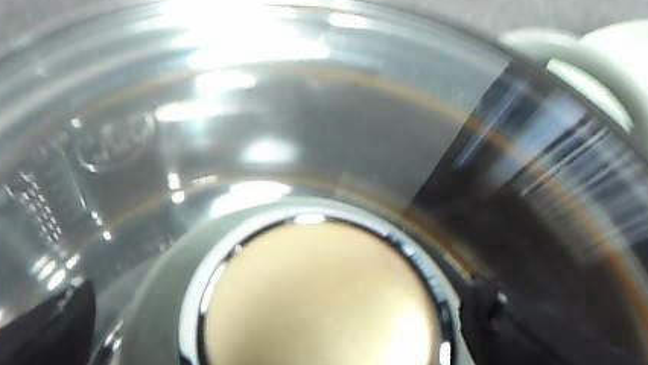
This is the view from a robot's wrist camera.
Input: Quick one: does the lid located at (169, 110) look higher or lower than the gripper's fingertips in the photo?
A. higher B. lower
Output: A.
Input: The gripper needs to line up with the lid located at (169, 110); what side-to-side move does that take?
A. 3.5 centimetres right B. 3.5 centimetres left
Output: B.
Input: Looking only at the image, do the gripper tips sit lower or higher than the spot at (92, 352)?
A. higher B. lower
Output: A.
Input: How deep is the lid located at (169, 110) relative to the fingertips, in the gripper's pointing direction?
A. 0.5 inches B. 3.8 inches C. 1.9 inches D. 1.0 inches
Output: B.
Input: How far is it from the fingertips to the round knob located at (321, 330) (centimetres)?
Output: 2.0 centimetres.
